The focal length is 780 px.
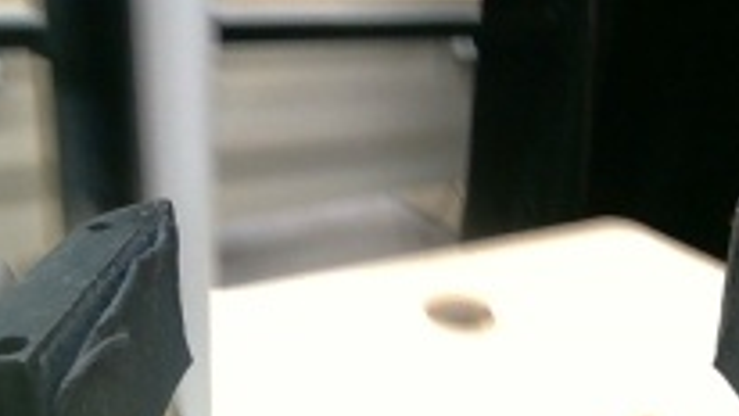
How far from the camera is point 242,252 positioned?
198.8 cm

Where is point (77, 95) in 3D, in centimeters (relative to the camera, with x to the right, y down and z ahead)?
(-6.0, -2.3, 15.8)

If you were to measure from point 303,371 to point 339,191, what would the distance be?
1.39 metres

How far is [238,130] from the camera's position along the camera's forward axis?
1.62m

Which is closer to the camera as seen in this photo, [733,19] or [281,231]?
[733,19]

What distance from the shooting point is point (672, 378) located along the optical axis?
18.70 inches

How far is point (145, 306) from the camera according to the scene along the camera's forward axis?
88 mm

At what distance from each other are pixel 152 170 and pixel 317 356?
317 mm

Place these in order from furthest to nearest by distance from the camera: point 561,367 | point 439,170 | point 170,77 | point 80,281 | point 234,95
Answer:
point 439,170 → point 234,95 → point 561,367 → point 170,77 → point 80,281

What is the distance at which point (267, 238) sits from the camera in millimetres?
2075

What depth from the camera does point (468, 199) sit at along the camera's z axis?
5.073 feet

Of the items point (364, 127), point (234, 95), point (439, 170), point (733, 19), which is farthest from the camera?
point (439, 170)

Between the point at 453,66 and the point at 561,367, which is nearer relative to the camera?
the point at 561,367

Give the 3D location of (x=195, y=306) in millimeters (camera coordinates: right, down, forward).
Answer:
(-41, 23, 182)

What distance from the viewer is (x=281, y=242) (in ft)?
6.81

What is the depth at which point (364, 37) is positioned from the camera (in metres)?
1.27

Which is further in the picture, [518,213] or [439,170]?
[439,170]

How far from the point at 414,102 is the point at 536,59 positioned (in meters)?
0.46

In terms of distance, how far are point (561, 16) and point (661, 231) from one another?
47.4 centimetres

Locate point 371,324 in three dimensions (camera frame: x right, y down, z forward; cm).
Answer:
(0.1, 7.6, 51.1)

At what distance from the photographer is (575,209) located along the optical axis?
1546mm

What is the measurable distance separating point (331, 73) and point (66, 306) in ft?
5.47

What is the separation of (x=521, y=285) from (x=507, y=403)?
0.16 meters
